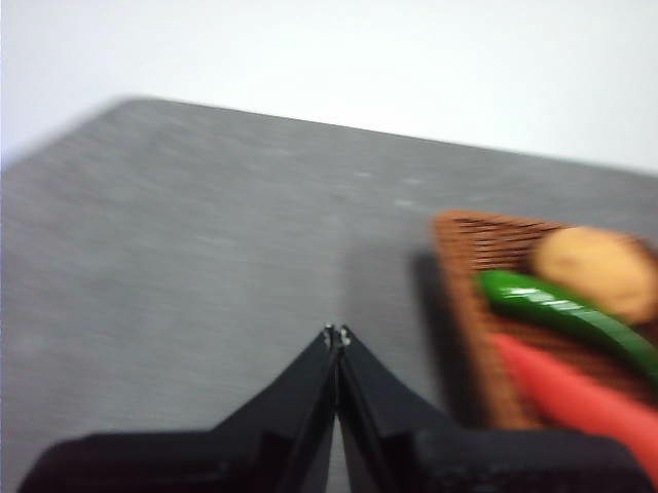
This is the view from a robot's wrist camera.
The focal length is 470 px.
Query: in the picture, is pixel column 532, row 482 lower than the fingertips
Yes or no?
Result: Yes
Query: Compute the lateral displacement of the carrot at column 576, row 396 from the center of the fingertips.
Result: Right by 0.135 meters
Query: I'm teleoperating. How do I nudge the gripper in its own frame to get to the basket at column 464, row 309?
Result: Right by 0.076 meters, down by 0.061 meters, forward by 0.133 meters
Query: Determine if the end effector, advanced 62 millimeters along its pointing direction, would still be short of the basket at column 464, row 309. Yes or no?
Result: Yes
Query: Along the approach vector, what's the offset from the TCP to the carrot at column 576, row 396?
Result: 0.103 meters
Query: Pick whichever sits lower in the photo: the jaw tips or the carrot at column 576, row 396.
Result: The carrot at column 576, row 396
